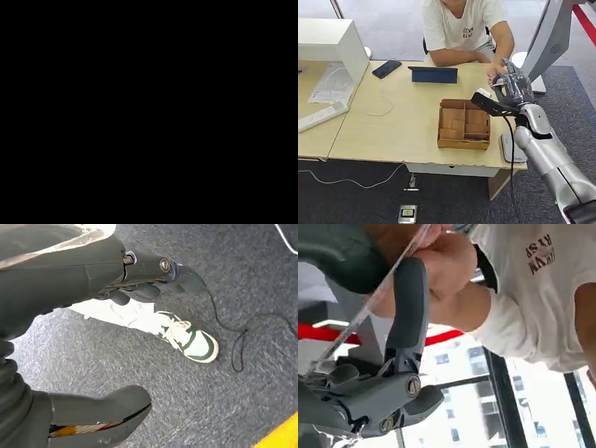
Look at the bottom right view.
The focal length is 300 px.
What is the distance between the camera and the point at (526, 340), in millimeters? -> 705 mm
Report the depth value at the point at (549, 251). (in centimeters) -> 65 cm
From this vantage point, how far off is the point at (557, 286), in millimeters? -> 654 mm
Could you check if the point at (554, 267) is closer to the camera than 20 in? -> No
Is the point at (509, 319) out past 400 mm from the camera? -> Yes
